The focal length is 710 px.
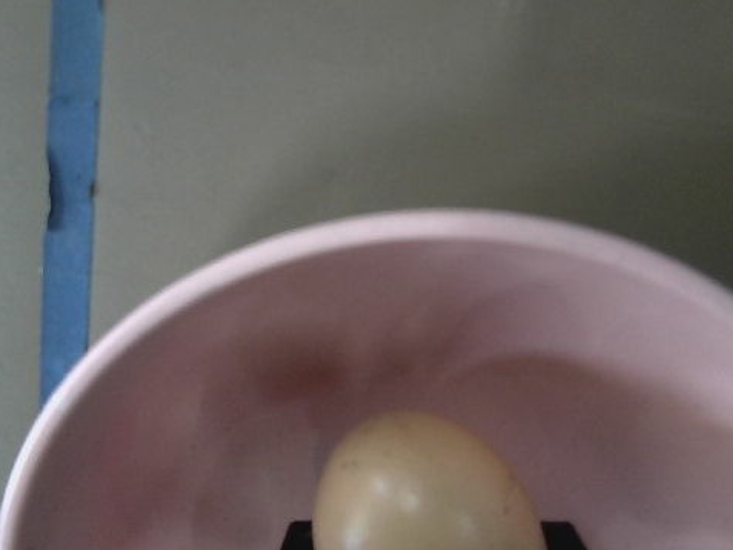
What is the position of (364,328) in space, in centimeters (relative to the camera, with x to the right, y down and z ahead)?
(0.0, 1.0, 13.5)

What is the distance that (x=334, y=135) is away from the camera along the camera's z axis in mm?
139

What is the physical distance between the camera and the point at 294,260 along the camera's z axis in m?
0.09

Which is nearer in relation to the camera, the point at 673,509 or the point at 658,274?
the point at 658,274

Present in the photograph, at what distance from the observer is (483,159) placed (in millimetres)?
139

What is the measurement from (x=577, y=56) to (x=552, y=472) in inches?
3.34

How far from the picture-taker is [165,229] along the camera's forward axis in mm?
146

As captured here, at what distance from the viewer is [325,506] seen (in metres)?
0.13

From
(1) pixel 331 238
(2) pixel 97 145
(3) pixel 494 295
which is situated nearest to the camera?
(1) pixel 331 238

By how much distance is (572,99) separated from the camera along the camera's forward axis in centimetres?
13.6

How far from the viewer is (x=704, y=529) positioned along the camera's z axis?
12.9cm

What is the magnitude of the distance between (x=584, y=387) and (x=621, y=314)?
1.36 inches

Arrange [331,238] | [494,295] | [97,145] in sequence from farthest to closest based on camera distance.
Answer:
[97,145]
[494,295]
[331,238]

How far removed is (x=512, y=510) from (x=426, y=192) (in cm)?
6.3

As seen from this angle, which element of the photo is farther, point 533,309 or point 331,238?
point 533,309

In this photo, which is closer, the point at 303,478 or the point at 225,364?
the point at 225,364

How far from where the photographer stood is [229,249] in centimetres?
14.6

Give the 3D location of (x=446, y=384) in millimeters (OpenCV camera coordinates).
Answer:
(17, 23, 148)

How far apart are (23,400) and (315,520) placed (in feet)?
0.24

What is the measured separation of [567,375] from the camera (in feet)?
0.45

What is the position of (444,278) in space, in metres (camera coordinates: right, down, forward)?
(0.013, 0.001, 0.114)

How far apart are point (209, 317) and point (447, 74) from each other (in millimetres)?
66
